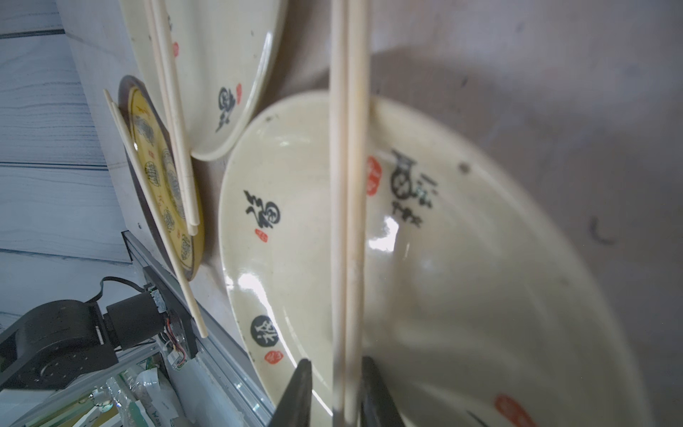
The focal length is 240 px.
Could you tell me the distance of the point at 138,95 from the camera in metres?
0.17

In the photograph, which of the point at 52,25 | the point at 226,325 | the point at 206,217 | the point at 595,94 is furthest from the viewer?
the point at 52,25

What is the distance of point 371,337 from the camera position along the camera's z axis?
8.5cm

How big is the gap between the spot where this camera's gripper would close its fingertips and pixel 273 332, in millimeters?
53

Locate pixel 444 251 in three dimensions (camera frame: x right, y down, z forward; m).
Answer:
(0.026, 0.005, 0.057)

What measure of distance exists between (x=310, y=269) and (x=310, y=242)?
0.01 metres

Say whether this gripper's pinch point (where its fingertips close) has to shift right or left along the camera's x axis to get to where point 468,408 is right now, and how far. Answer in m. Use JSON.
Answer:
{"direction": "right", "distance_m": 0.036}

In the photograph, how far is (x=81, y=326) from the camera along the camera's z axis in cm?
27.9

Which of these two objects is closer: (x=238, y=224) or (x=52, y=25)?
(x=238, y=224)

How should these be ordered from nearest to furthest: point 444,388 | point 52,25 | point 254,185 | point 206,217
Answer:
point 444,388 → point 254,185 → point 206,217 → point 52,25

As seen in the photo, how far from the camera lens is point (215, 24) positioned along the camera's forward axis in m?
0.10

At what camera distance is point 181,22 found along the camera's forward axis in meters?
0.12

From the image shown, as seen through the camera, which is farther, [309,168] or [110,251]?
[110,251]

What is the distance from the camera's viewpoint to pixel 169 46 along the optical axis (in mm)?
103

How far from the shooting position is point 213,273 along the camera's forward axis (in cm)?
20.2

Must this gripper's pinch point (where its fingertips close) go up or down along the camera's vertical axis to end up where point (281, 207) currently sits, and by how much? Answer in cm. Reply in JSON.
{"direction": "up", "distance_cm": 5.8}

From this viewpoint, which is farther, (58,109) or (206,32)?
(58,109)

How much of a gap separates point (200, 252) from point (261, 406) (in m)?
0.14

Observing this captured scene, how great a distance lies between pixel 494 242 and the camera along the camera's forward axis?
47 mm

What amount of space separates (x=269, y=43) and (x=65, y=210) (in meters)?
0.65

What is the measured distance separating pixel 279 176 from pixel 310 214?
0.02 m

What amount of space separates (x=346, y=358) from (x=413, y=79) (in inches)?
2.94

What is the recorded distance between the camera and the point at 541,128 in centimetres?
4.3

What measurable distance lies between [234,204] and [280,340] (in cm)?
7.3

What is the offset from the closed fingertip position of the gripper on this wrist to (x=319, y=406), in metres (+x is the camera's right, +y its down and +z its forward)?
(-0.009, 0.030, 0.020)

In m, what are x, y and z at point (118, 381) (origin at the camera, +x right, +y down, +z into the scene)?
(-0.558, 0.367, 0.610)

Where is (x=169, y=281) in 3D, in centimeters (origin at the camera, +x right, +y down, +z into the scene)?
(-23.8, 7.2, 34.0)
